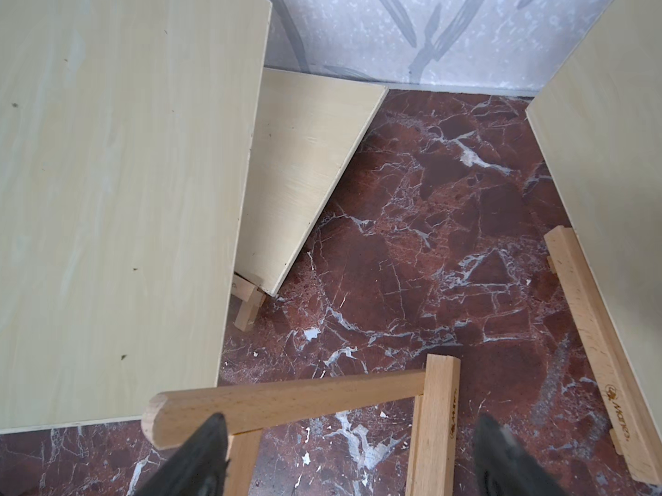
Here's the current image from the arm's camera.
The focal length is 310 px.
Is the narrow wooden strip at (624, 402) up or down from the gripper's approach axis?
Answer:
down
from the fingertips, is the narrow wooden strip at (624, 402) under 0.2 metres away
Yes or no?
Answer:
no
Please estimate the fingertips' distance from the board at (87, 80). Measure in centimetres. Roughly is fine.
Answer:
32 centimetres
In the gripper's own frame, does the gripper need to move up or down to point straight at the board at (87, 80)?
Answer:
up
